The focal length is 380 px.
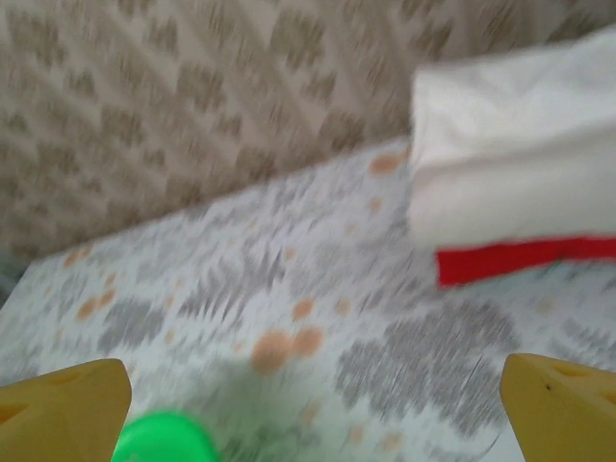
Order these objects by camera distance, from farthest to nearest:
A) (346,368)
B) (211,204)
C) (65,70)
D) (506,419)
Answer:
(211,204) → (65,70) → (346,368) → (506,419)

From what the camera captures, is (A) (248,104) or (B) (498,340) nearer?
(B) (498,340)

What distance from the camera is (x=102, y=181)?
61.4 cm

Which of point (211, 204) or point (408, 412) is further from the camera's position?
point (211, 204)

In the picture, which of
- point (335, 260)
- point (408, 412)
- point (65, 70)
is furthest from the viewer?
point (65, 70)

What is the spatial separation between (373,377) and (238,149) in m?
0.375

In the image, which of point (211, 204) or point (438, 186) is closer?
point (438, 186)

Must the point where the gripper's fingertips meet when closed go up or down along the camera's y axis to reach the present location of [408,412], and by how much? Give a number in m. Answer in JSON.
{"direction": "down", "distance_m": 0.106}

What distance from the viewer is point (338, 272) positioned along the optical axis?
406mm

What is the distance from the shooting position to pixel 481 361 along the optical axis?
0.290m

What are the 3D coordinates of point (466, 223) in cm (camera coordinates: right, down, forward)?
(11.4, -0.5, 27.4)

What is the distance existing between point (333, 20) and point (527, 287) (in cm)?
33.8

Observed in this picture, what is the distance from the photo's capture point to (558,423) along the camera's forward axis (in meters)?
0.074

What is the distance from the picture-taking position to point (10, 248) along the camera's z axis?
2.519 feet

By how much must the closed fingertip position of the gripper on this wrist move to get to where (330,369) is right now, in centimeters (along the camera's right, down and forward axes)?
(1.7, 9.1, 24.9)

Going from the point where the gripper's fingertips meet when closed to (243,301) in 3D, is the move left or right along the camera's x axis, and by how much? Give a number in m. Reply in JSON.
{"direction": "left", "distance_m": 0.080}

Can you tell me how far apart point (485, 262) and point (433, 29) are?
0.281 m

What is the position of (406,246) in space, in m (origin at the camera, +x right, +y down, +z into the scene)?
(0.098, 0.017, 0.386)

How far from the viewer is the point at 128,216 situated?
67.5 centimetres

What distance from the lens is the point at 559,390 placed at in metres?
0.074

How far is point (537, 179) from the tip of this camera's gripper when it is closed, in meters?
0.234

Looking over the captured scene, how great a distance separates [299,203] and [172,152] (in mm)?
218

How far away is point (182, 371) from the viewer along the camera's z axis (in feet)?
1.375

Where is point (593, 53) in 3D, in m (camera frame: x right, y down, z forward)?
(0.236, -0.148, 0.311)

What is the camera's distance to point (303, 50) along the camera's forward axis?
1.448 feet

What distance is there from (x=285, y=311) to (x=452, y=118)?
252 mm

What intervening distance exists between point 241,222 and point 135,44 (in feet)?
0.838
